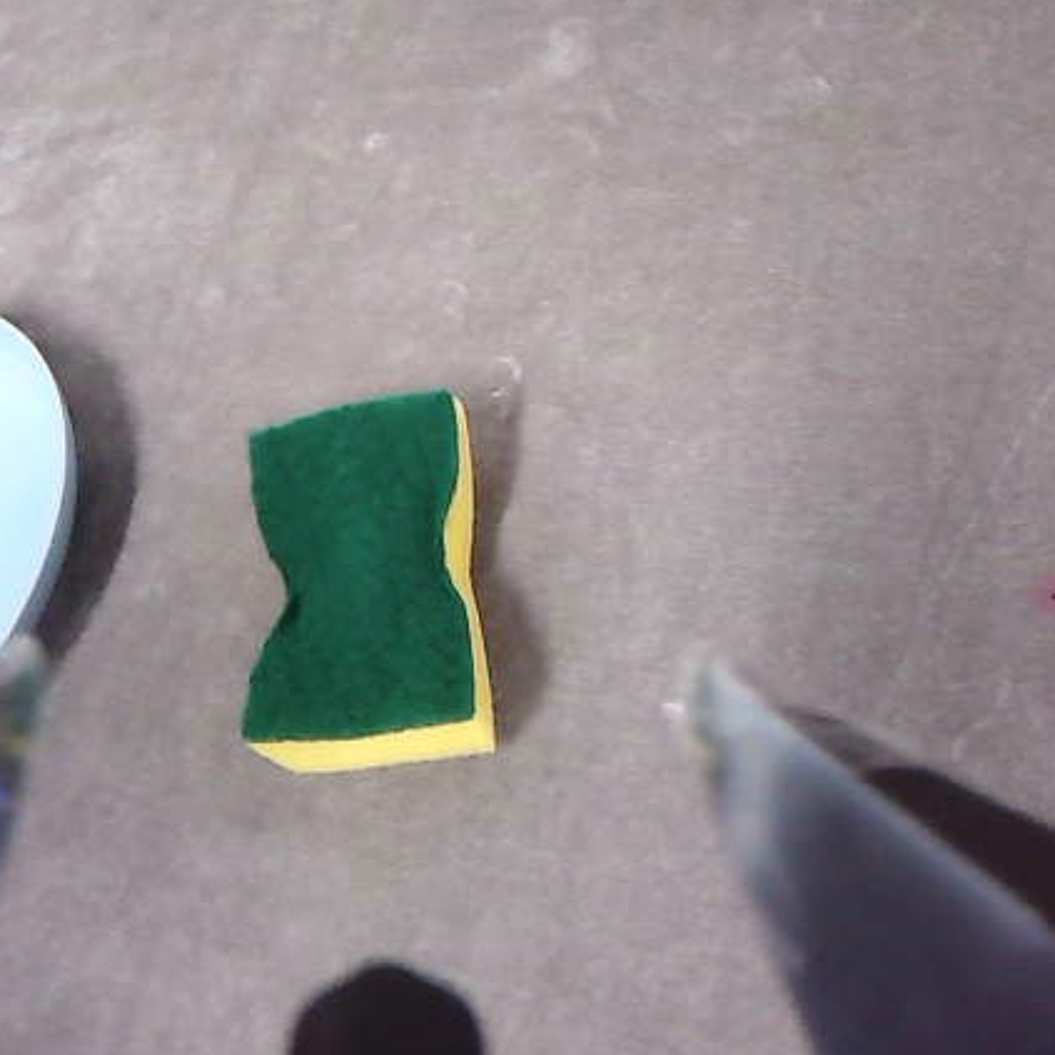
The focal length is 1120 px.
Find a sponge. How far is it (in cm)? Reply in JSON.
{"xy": [367, 677], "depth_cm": 29.8}
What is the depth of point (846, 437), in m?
0.310
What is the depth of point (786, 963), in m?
0.112
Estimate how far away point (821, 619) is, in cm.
29.3
